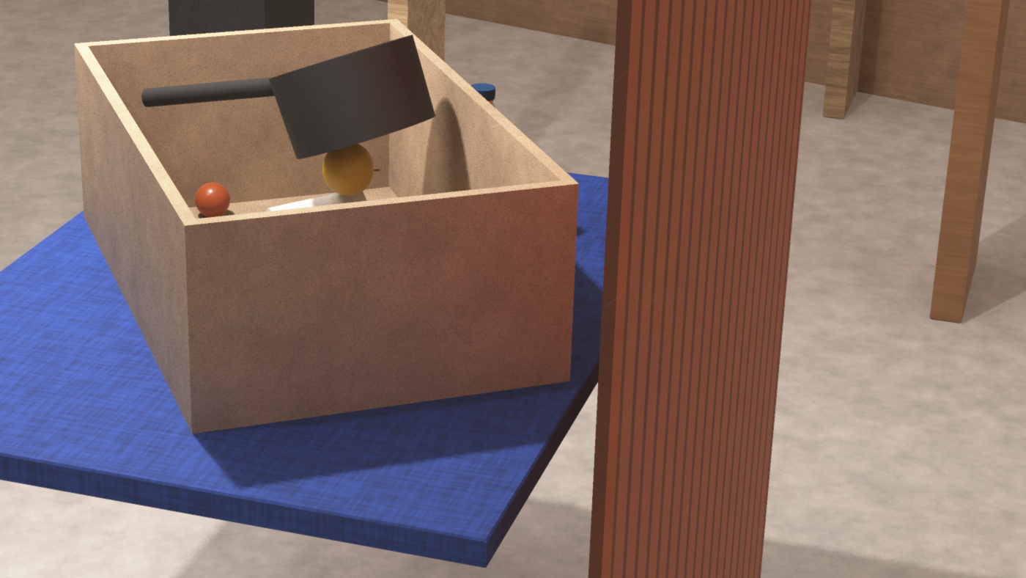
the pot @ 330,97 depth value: 230 centimeters
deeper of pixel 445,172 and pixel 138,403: Pixel 445,172
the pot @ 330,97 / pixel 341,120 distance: 3 centimeters
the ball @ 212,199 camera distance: 256 centimeters
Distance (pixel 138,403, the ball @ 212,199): 49 centimeters
